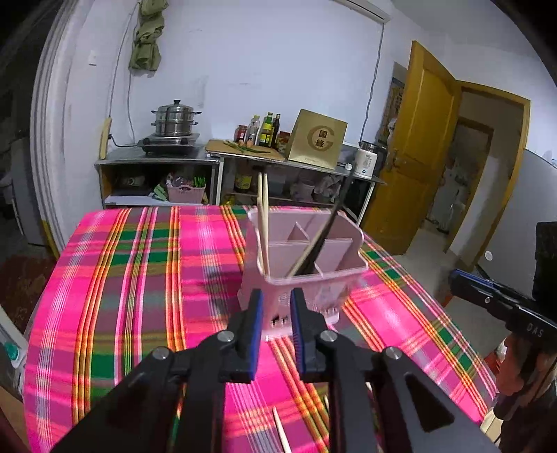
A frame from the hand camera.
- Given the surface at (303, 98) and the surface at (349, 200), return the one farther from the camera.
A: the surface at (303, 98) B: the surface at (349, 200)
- B
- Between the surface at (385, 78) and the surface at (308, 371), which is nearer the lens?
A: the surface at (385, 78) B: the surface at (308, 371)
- B
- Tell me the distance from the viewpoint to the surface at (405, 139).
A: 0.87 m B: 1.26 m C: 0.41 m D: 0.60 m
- B
